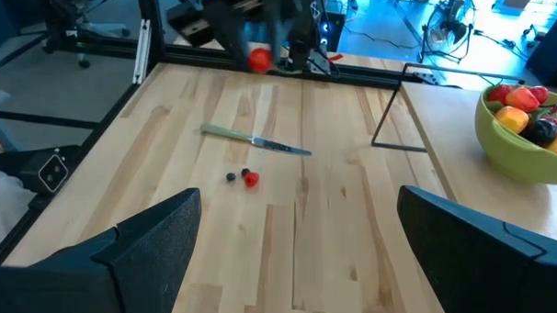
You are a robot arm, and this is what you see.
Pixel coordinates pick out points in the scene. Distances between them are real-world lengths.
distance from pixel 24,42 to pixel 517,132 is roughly 321.3 cm
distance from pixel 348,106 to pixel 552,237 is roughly 46.3 cm
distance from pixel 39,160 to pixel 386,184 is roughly 54.8 cm
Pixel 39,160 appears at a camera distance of 42.1 cm.
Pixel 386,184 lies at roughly 53.4 cm from the camera.
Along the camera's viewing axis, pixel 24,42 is 236.9 cm out.
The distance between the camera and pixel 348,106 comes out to 70.2 cm.
